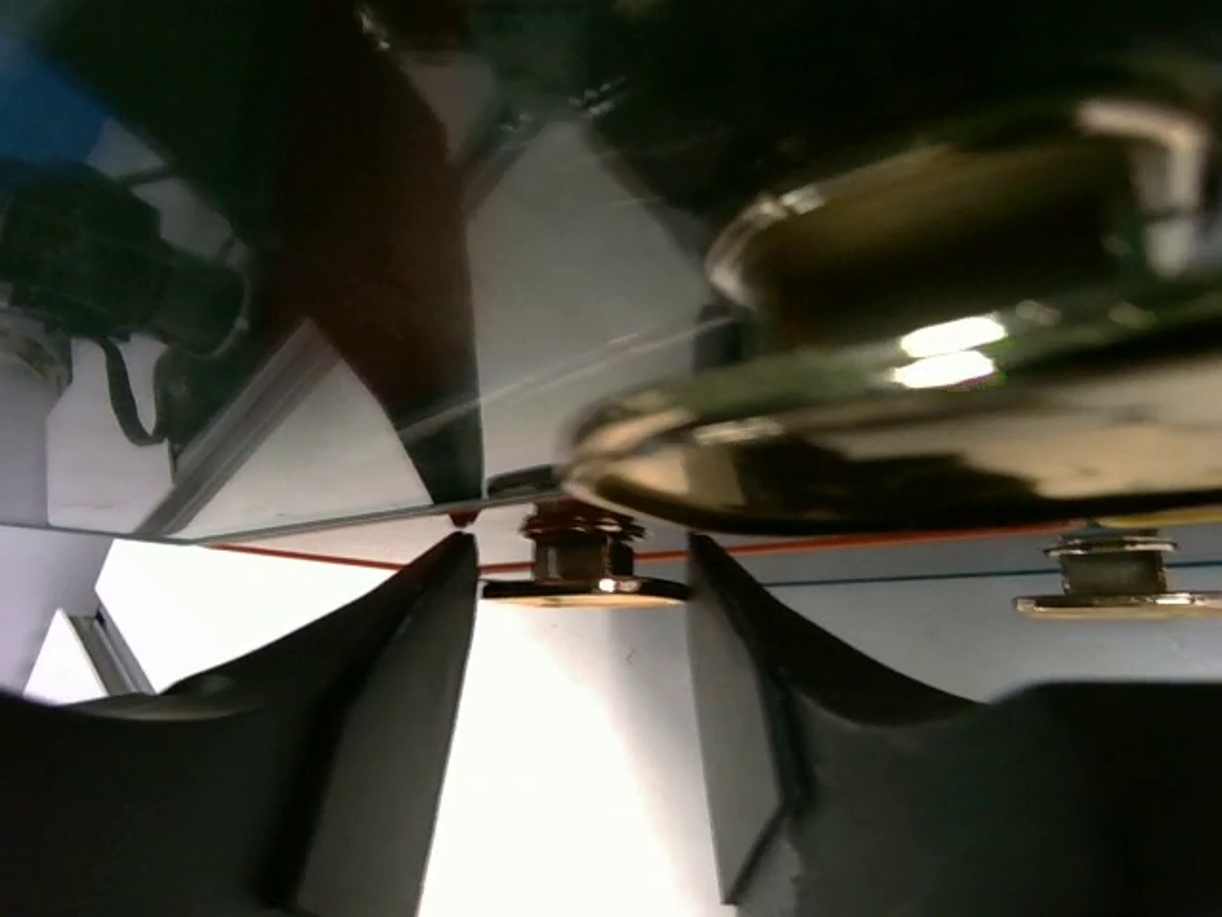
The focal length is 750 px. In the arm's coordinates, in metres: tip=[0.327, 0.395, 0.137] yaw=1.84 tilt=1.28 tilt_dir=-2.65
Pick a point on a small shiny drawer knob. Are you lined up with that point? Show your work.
Small shiny drawer knob: at (583, 575)
Going straight down, the gripper lands at: (579, 553)
Offset right in the picture ~ 0.001 m
Offset up in the picture ~ -0.004 m
Picture right, in the arm's axes = (cos(yaw), sin(yaw)) = (cos(1.84), sin(1.84)) = (-0.266, 0.964)
Picture up, in the arm's axes = (-sin(yaw), cos(yaw)) = (-0.964, -0.266)
Move = offset right * picture right + offset up * picture up = 0.001 * (-0.266, 0.964) + (-0.004) * (-0.964, -0.266) = (0.004, 0.002) m
Goal = tip + move = (0.327, 0.395) + (0.004, 0.002) = (0.331, 0.397) m
Distance to move = sqrt(0.004**2 + 0.002**2) = 0.004 m
Lined up (within 0.02 m)? 0.004 < 0.02, so yes
